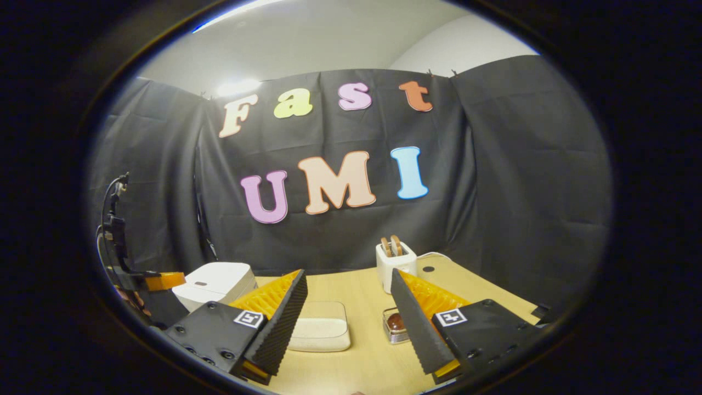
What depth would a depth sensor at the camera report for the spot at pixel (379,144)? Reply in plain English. It's roughly 89.0 cm from the lens.
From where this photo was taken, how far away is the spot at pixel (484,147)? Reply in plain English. Maybe 81.9 cm.
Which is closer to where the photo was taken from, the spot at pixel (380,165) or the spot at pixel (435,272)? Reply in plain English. Should be the spot at pixel (435,272).
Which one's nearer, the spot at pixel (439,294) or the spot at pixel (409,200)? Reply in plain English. Closer: the spot at pixel (439,294)
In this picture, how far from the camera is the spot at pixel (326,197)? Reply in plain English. Depth: 87.1 cm.
